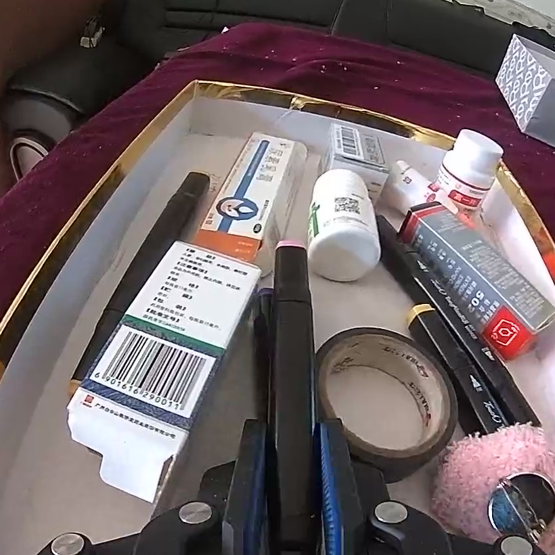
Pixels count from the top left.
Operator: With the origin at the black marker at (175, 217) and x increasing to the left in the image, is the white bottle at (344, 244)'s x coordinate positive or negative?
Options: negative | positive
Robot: negative
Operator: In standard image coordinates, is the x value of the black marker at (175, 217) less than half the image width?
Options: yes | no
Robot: yes
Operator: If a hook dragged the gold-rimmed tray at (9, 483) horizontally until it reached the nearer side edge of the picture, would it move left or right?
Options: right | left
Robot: left
